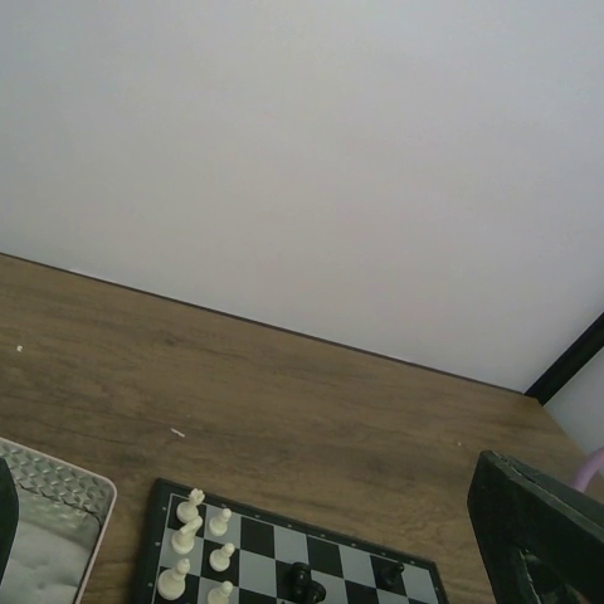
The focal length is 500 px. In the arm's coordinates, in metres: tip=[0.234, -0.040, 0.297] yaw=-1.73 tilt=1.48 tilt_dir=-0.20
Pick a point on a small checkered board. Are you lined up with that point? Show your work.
Small checkered board: at (269, 541)
Spot straight below the gripper: below the picture
Offset right in the picture ≈ 0.139 m
Offset up in the picture ≈ 0.192 m
Picture right, in the arm's axes = (cos(yaw), sin(yaw)) = (cos(-1.73), sin(-1.73)) = (-0.159, -0.987)
Picture up, in the arm's axes = (-sin(yaw), cos(yaw)) = (0.987, -0.159)
Move = offset right × picture right + offset up × picture up = 0.139 × (-0.159, -0.987) + 0.192 × (0.987, -0.159) = (0.167, -0.168) m
Target = tip + move = (0.234, -0.040) + (0.167, -0.168) = (0.401, -0.208) m
Distance to move = √(0.167² + (-0.168)²) = 0.237 m
Lined up (within 0.02 m)? 0.237 ≥ 0.02, so no
